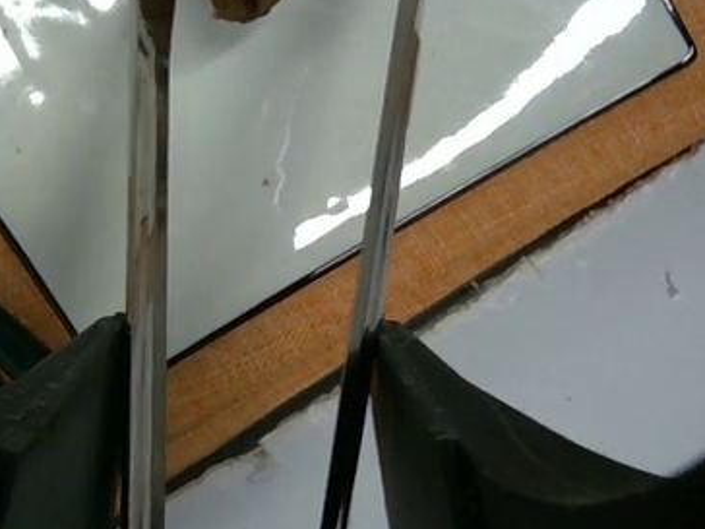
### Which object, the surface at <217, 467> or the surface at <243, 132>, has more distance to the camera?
The surface at <217, 467>

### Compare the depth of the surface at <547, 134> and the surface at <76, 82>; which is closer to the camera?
The surface at <76, 82>

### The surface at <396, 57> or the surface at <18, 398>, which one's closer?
The surface at <18, 398>

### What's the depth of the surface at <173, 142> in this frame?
Roughly 23.1 cm

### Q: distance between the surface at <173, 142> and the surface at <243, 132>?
Roughly 2.2 cm

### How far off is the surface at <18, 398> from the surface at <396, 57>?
Roughly 17.3 cm

